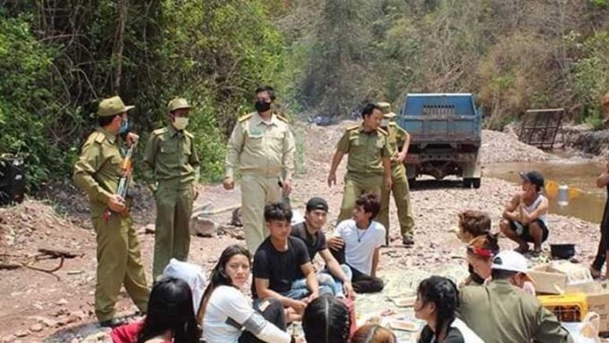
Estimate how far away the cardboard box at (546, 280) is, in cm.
543.8
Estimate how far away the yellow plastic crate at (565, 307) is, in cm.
502.0
